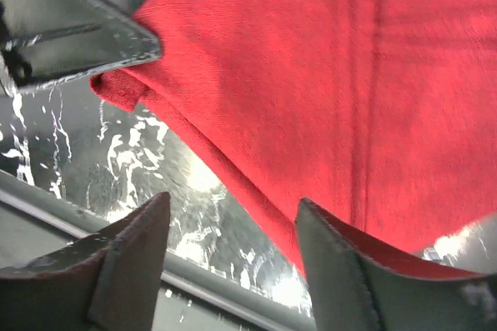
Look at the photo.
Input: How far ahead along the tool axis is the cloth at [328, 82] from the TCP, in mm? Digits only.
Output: 60
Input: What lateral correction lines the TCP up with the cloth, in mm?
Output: 52 to the right
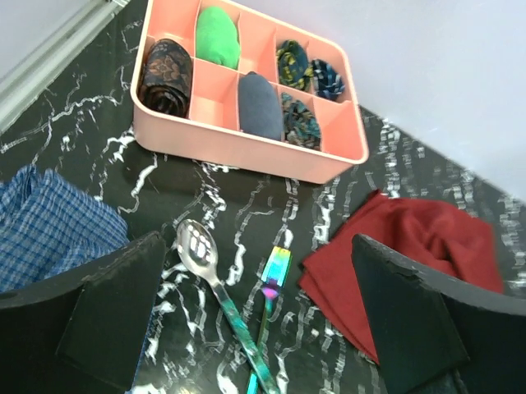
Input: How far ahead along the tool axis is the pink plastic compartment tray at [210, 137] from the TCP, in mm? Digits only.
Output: 208
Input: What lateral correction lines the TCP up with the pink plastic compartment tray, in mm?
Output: 60 to the left
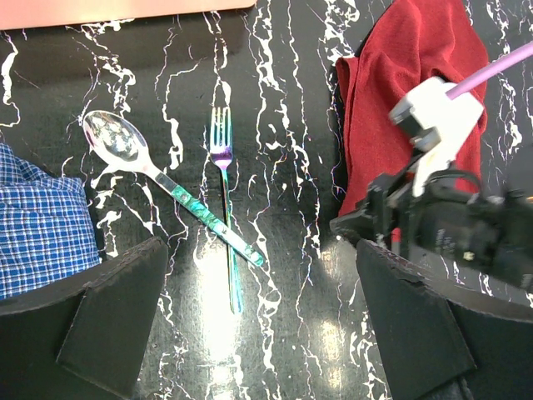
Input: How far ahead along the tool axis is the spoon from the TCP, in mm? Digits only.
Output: 143
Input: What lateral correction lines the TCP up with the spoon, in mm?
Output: 131 to the left
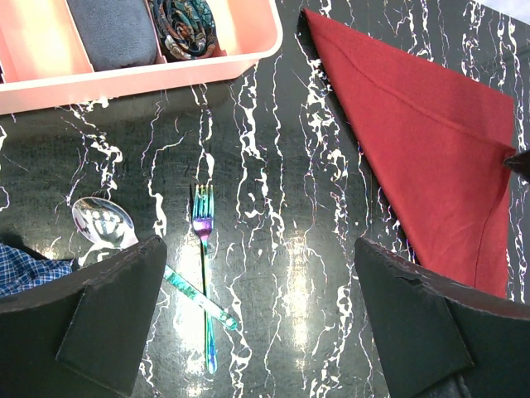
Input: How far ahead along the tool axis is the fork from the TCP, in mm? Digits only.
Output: 155
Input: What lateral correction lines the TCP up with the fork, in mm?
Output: 71 to the left
